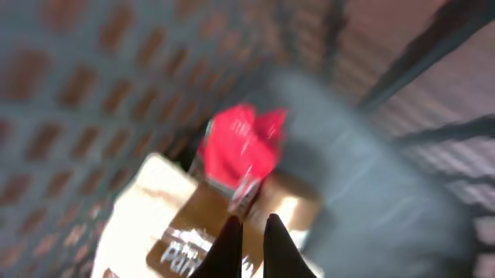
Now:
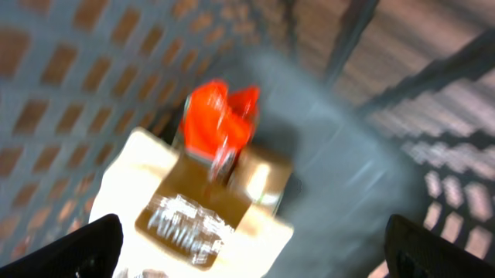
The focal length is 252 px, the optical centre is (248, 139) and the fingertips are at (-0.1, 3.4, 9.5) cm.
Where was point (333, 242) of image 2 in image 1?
out of view
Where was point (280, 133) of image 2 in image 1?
[307, 160]
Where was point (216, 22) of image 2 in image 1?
[244, 41]
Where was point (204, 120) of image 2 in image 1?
[227, 147]
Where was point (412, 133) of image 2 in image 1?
[467, 173]
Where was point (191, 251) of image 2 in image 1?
out of view
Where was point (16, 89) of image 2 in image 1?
[27, 114]
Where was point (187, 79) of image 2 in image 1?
[210, 100]
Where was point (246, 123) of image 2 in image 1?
[271, 150]
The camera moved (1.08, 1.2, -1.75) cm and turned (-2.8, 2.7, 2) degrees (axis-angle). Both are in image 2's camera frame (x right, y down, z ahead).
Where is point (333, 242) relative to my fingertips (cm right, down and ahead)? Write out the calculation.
Match in image 1: out of view, so can't triangulate
Estimated depth ≈ 23.6 cm
Right of the camera = (x − centre x) × depth / focal length = (333 − 248) × 23.6 / 252 = 8.0 cm
Down from the camera = (y − centre y) × depth / focal length = (242 − 139) × 23.6 / 252 = 9.6 cm
From the fingertips = (right, down, depth) − fingertips = (8.0, 9.6, 23.6) − (-0.1, 3.4, 9.5) = (8.1, 6.2, 14.1) cm
Is that point where the fingertips would close? no
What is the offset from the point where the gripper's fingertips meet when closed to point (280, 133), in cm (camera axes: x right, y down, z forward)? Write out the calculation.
Match in image 1: (307, 160)
Lens distortion: small
Without the rotation = (307, 160) rotated by (2.8, -2.7, -2) degrees = (295, 146)
Parallax in x = 295 − 280 = 15 px
Pixels from centre = 295 − 248 = 47 px
Depth = (focal length × move right − pixels from centre × move ahead) / parallax = (252 × 1.08 − 47 × (-1.75)) / 15 = (272.16 − (-82.25)) / 15 = 354.41 / 15 = 23.6 cm
Right of the camera = (x − centre x) × depth / focal length = (280 − 248) × 23.6 / 252 = 3.0 cm
Down from the camera = (y − centre y) × depth / focal length = (133 − 139) × 23.6 / 252 = -0.6 cm
From the fingertips = (right, down, depth) − fingertips = (3.0, -0.6, 23.6) − (-0.1, 3.4, 9.5) = (3.1, -4.0, 14.1) cm
Is that point where the fingertips would close? no
